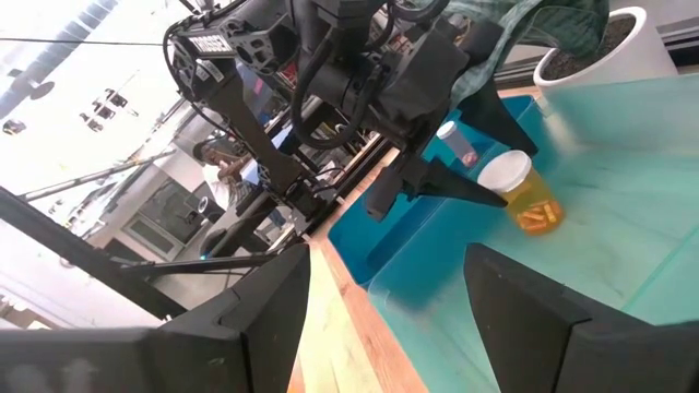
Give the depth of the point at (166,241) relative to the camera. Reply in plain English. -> Measured from the camera, the point at (166,241) is 395.3 cm away.
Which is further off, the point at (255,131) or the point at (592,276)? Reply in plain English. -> Of the point at (255,131) and the point at (592,276), the more distant from the viewpoint is the point at (255,131).
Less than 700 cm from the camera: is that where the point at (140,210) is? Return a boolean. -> True
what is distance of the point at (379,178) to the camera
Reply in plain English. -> Looking through the camera, the point at (379,178) is about 26.9 cm away.
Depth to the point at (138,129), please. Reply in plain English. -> The point at (138,129) is at a depth of 362.4 cm.
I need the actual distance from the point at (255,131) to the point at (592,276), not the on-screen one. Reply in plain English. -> Going straight from the point at (255,131) to the point at (592,276) covers 53.4 cm.
